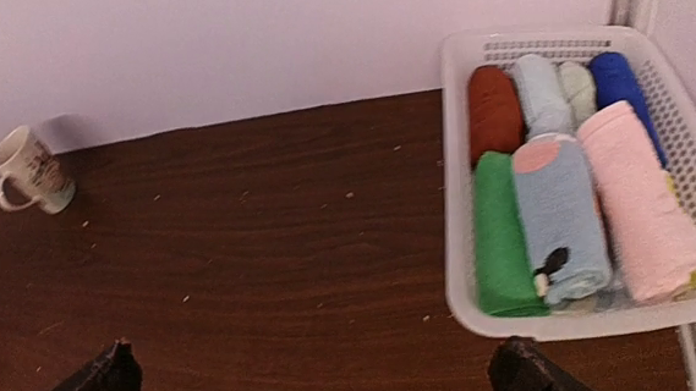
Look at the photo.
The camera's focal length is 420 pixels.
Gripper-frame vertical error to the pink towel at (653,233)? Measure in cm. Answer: The gripper should go 5.8 cm down.
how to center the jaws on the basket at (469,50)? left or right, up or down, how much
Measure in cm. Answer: Translate 18.0 cm right and 1.2 cm up.
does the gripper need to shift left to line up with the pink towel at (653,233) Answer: nope
